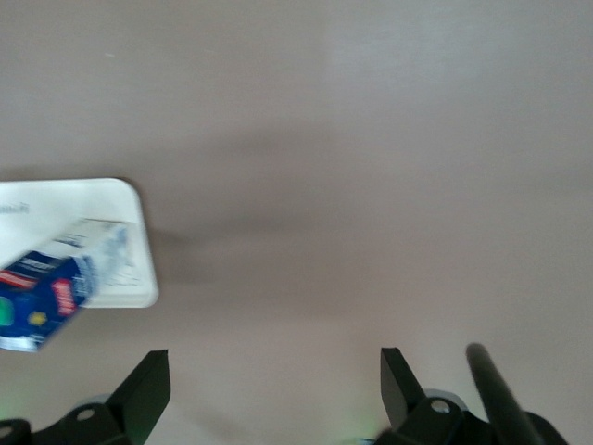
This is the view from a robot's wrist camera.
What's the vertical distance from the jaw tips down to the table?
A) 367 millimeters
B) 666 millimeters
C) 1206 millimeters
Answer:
A
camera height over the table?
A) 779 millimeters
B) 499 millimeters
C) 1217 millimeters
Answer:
B
